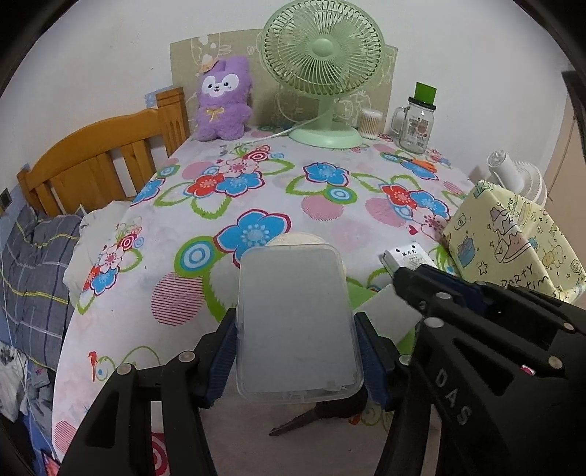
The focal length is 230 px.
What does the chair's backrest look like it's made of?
Wood
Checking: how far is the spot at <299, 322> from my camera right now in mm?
Around 101mm.
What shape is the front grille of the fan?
Round
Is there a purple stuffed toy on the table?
Yes, a purple plush toy is sitting near the back of the table.
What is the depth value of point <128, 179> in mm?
568mm.
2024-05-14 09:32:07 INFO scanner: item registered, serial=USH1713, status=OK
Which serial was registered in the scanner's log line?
The log line gives the serial as USH1713.
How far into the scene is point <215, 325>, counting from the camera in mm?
That's 171mm.
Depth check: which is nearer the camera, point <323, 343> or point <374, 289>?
Closer: point <323, 343>
